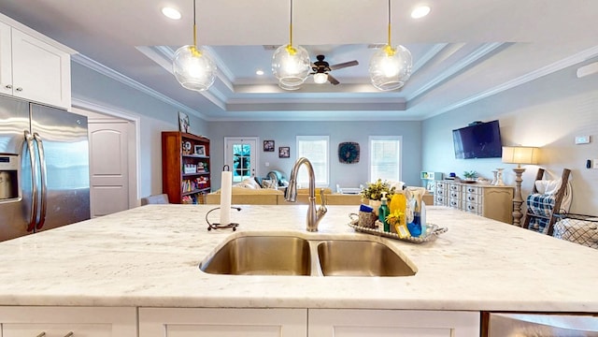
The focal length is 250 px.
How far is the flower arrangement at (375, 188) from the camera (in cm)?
135.2
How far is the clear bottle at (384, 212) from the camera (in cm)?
119.9
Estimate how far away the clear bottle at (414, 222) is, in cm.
109.2
